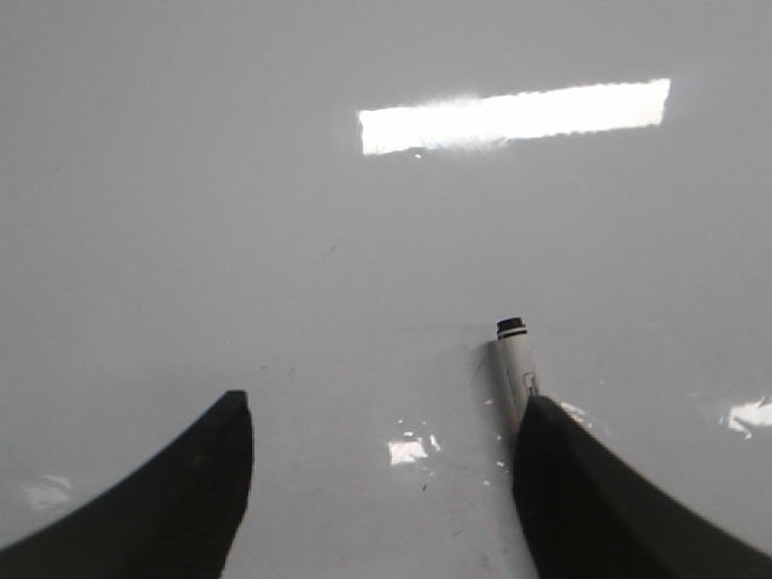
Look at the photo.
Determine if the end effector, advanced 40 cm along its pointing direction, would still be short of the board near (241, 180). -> No
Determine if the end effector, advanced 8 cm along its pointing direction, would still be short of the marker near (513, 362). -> Yes
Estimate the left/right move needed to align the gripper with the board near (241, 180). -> Left by 7.7 cm
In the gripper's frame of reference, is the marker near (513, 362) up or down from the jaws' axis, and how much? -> Down by 8.3 cm
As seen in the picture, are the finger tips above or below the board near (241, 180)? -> Below
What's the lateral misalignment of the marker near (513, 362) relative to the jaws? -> Right by 6.8 cm
